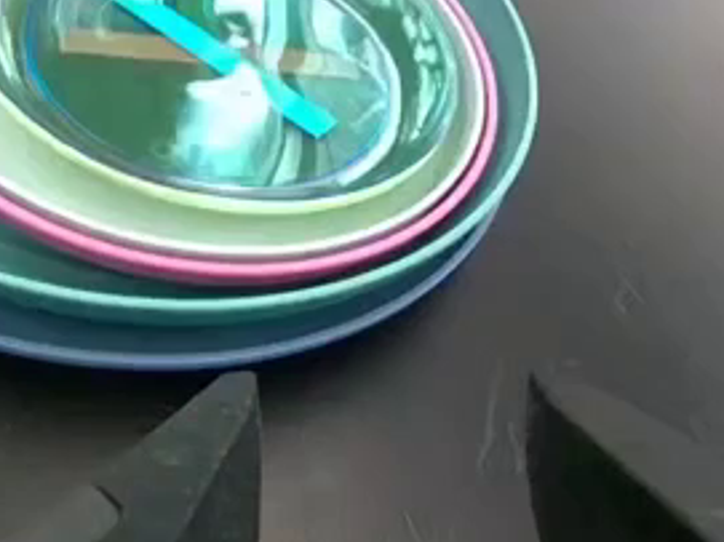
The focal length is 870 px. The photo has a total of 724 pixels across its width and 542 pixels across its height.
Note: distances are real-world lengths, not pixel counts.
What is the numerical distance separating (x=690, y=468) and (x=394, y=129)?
0.624 feet

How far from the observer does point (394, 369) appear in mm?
248

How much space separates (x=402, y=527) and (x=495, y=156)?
0.360 feet

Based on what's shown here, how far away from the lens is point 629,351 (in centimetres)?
27.6

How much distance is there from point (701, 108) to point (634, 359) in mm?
150

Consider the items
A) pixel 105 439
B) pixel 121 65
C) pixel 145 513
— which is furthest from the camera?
pixel 121 65

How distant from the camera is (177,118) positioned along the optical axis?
0.806ft

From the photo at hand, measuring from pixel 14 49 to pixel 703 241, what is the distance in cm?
24.0

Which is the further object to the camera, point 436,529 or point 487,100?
point 487,100

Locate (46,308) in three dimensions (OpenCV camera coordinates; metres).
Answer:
(-0.072, 0.009, 0.195)

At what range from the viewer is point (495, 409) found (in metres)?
0.249

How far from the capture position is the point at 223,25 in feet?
0.906

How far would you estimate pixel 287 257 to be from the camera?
210 mm

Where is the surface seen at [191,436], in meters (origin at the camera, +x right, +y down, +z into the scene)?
(-0.017, 0.016, 0.085)

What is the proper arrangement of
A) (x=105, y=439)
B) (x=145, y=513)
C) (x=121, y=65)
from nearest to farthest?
(x=145, y=513)
(x=105, y=439)
(x=121, y=65)

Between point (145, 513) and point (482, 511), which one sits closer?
point (145, 513)

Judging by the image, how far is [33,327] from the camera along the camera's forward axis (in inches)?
7.80

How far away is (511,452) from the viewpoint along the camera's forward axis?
24.1 centimetres

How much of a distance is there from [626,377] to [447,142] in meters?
0.090

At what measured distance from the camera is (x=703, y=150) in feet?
1.168

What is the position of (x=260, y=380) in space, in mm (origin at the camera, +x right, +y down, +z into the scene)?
(-28, 30, 234)

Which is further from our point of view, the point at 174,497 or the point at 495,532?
the point at 495,532

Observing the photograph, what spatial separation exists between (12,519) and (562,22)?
1.006 feet
